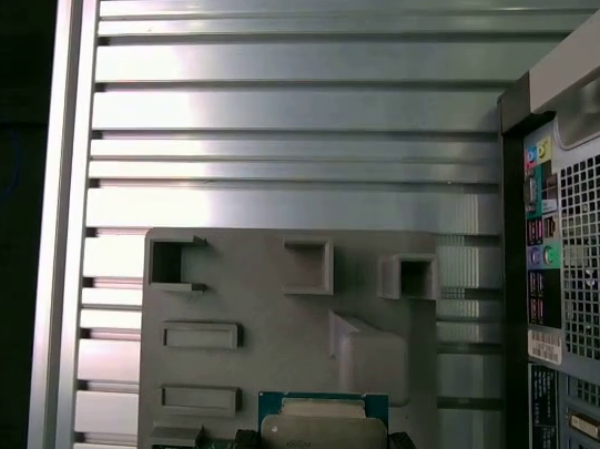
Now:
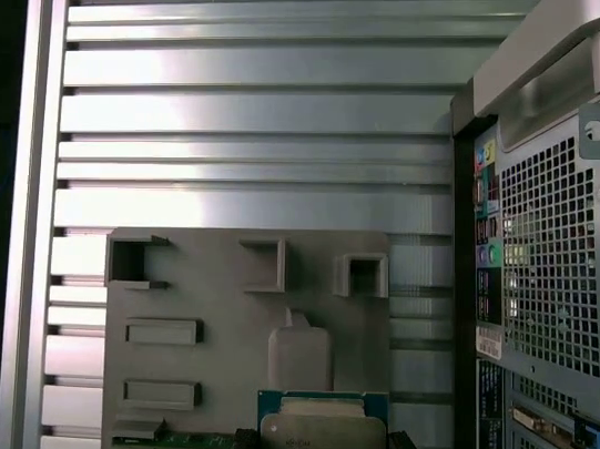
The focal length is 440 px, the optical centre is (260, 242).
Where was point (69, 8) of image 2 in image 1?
[100, 2]
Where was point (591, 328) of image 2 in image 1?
out of view
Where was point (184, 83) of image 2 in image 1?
[220, 79]
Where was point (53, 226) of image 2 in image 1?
[85, 227]
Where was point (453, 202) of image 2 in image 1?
[501, 201]
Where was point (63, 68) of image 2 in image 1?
[95, 63]
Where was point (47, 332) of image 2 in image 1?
[79, 335]
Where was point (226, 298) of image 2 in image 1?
[267, 301]
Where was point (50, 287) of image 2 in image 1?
[82, 289]
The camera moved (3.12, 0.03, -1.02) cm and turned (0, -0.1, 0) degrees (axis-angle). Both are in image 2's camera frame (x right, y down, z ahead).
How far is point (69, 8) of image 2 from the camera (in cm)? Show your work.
In image 1: (100, 2)
Lens distortion: small
Corrected for the turn = (100, 2) rotated by (0, 0.1, 0) degrees = (101, 2)
Parallax in x = 101 - 69 = 32 px
Pixels from centre = 101 - 260 = -159 px
Depth = (focal length × move right - pixels from centre × move ahead) / parallax = (440 × 3.12 - (-159) × (-1.02)) / 32 = (1372.8 - 162.18) / 32 = 1210.62 / 32 = 37.8 cm
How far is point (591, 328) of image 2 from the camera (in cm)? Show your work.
In image 1: out of view, so can't triangulate
Depth ≈ 19.0 cm
